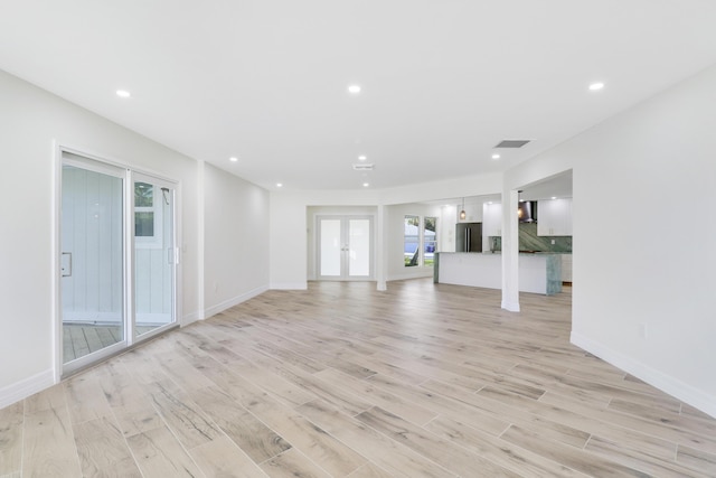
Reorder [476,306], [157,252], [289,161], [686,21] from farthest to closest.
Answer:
[476,306], [289,161], [157,252], [686,21]

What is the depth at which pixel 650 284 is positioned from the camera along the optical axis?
9.27ft

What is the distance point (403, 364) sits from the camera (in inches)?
130

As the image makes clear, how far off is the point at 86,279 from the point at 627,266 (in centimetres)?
544

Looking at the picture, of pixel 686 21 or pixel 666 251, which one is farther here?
pixel 666 251

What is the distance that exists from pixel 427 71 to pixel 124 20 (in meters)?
1.94

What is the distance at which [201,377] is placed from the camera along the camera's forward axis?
2961 millimetres

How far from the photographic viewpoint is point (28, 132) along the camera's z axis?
263 cm

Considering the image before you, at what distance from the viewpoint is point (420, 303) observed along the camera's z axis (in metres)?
6.50

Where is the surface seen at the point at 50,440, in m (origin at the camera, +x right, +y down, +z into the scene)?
(-1.92, 1.26, 2.03)

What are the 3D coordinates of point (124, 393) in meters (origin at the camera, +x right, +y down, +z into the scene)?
(-1.90, 1.26, 2.65)

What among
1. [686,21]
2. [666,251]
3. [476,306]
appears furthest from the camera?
[476,306]

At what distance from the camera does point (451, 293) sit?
7723 mm

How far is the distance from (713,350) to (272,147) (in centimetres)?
471

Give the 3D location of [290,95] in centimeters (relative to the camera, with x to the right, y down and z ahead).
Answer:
(-59, -124, 282)

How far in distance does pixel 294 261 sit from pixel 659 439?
724 cm

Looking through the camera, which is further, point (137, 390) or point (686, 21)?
point (137, 390)

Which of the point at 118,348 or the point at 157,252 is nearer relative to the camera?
the point at 118,348

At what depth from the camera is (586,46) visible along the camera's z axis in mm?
2092

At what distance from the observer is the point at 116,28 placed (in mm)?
1943

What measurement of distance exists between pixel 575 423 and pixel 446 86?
2646 millimetres

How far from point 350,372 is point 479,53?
2.82 m

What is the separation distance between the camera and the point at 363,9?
177 cm
